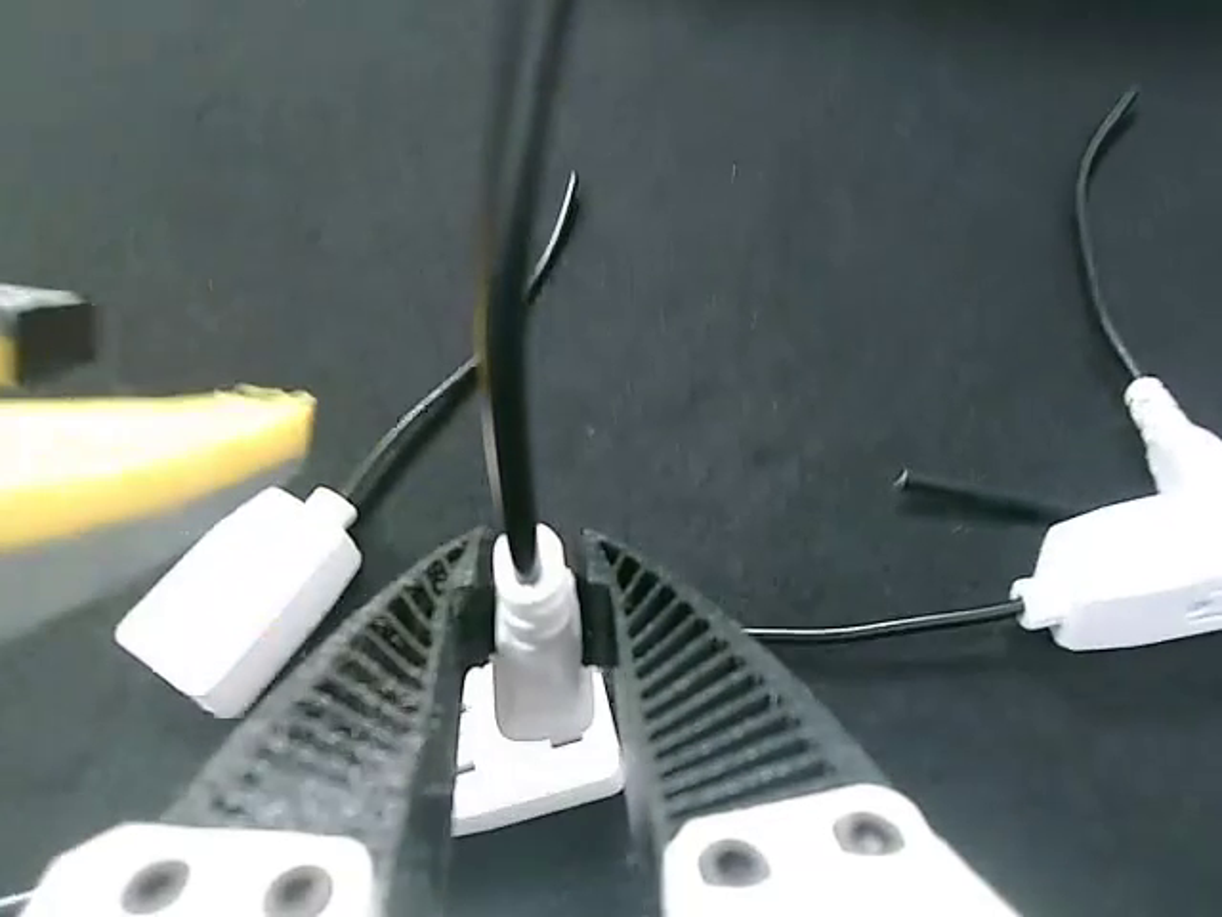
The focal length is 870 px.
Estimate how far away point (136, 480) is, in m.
0.101
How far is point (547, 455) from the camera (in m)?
0.231
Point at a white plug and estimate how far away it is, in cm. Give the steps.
Pixel: (535, 669)
Opposite edges: (495, 634), (581, 634)
Size in pixels = 581 - 495 = 86 px
Real size ≈ 1.2 cm
Distance = focal length * real size / size in pixels = 870 * 1.2 / 86 = 12.1 cm
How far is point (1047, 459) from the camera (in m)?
0.217
